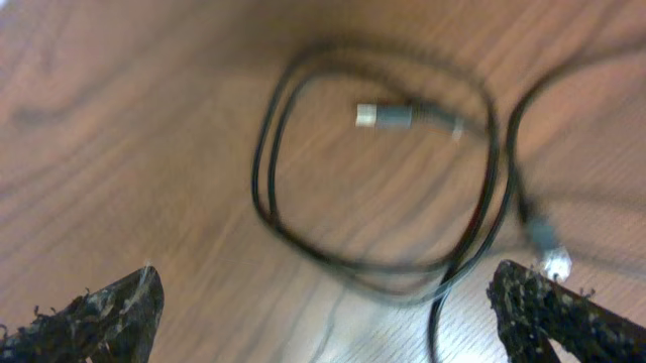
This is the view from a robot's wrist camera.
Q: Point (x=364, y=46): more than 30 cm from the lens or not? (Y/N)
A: N
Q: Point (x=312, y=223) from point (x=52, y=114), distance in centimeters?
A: 20.6 cm
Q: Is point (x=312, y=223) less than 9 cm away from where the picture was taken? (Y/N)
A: N
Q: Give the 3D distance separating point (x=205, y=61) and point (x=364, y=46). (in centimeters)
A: 10.8 cm
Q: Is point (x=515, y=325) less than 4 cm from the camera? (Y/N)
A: N
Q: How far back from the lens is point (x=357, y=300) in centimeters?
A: 22.3 cm
